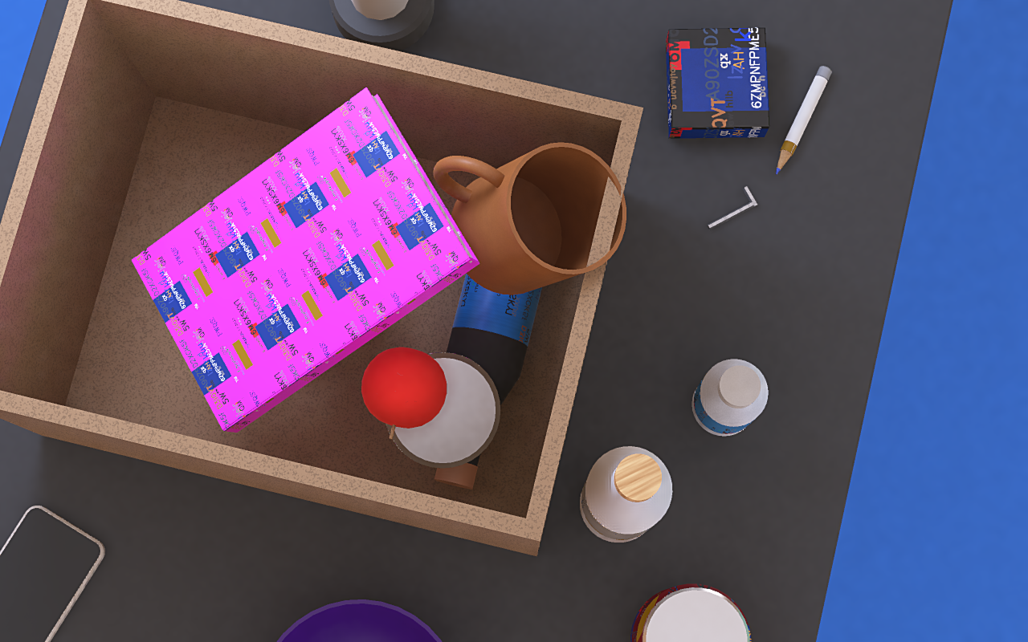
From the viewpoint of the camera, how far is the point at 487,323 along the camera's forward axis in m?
1.272

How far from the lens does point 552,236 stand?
1206 millimetres

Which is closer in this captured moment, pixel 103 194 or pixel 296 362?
pixel 296 362

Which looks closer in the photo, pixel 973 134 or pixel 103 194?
pixel 103 194

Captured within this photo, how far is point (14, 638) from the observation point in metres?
1.284

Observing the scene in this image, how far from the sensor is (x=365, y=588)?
1298mm

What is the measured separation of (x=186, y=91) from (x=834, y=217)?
1.725 ft

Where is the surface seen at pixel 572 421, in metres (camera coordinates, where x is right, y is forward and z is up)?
(0.046, 1.321, -0.079)

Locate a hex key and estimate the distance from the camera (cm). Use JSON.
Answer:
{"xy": [737, 211], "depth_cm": 134.7}

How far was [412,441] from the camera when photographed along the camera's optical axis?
1.227m

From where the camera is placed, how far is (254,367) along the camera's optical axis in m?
1.146

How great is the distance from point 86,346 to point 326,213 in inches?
11.71

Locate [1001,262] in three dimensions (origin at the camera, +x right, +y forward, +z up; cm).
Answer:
(63.9, 220.8, 7.6)

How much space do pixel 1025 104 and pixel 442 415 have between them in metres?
1.305

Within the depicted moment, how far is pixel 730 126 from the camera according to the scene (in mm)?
1333

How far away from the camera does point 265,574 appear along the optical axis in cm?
130.0

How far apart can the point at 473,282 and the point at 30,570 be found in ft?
1.334

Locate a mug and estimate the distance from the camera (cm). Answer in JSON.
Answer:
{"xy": [540, 214], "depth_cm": 120.4}
